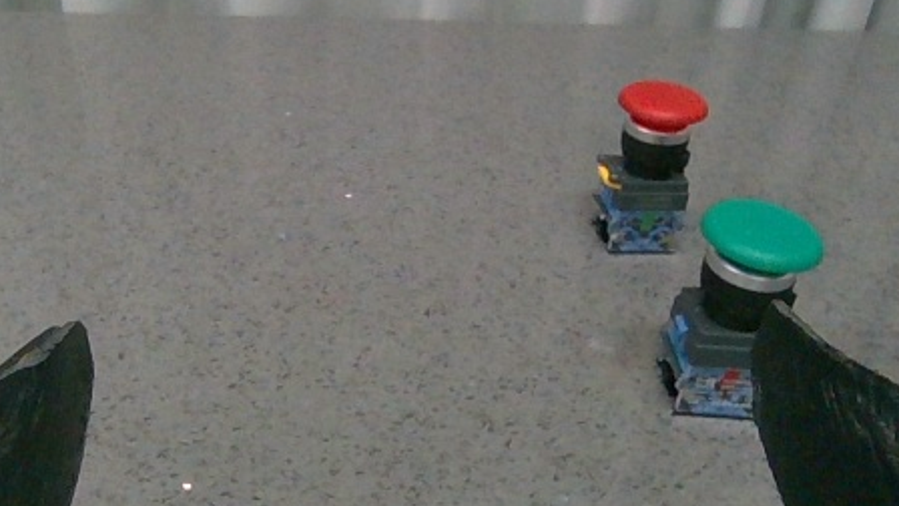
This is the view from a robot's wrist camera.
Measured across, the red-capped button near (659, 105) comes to 0.036m.
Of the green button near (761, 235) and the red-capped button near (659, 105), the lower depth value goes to the green button.
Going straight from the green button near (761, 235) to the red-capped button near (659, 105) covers 0.100m.
